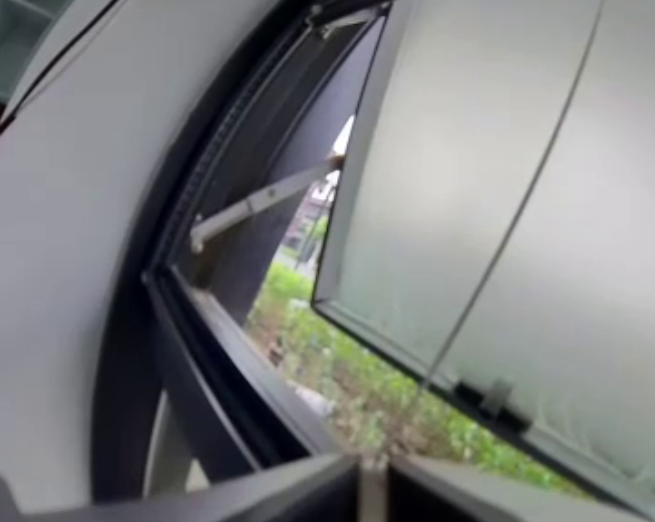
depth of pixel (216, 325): 248 millimeters
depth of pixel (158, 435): 454 millimeters
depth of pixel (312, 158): 523 millimeters
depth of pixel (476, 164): 371 millimeters
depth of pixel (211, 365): 207 millimeters
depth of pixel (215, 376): 195 millimeters
